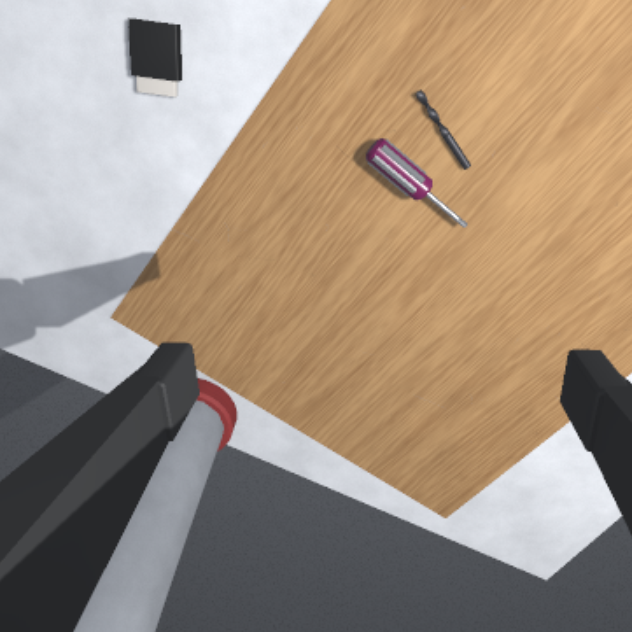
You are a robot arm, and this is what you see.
Q1. What's the range from the camera to point column 610, row 566? Answer in metres. Just the number.
A1. 1.739

Q2. nearer the camera? point column 270, row 312 or the plug at column 156, row 56
A2. plug at column 156, row 56

Q3. Which one is closer to the lens, the screwdriver at column 405, row 174 or point column 559, row 468, in this image?
A3. screwdriver at column 405, row 174

Q4. Measure the straight-line distance from point column 270, row 312 to the plug at column 156, row 56. Answer in metres. Just the number.
A4. 0.235

Q5. How much distance separates the camera from point column 571, row 168? Answer in metres. Just the number.
A5. 0.353

Q6. Is point column 627, row 202 located more distant from the camera compared to point column 228, row 464? Write 1 for yes and 0 for no.
A6. 0

Q7. Give the depth of point column 457, row 338 relative to the camera. Answer in metres. Just the number.
A7. 0.450

